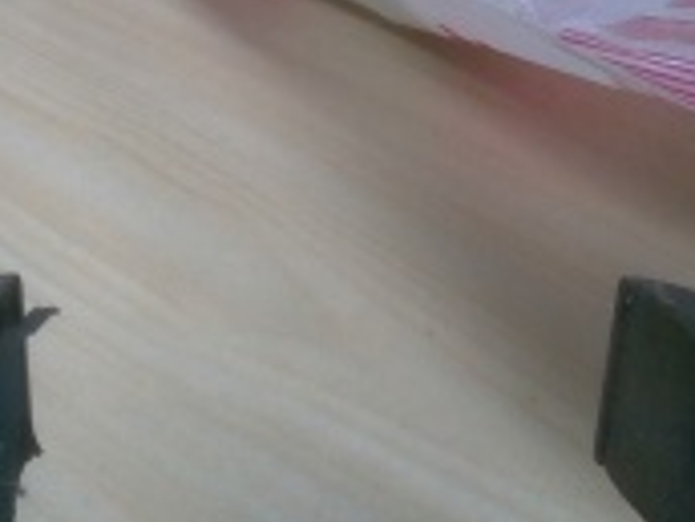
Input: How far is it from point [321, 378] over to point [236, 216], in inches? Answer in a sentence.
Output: distance from point [321, 378] to point [236, 216] is roughly 1.5 inches
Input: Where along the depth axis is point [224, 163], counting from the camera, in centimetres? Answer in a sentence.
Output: Relative to the camera, point [224, 163] sits at a depth of 17.4 centimetres.
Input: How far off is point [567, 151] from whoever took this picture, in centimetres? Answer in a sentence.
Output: The depth of point [567, 151] is 18.1 centimetres.
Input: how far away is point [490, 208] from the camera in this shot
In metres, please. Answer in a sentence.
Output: From the lens, point [490, 208] is about 0.171 metres away.
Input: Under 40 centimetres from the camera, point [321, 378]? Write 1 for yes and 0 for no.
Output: 1
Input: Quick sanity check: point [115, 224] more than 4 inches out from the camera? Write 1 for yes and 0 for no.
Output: 1
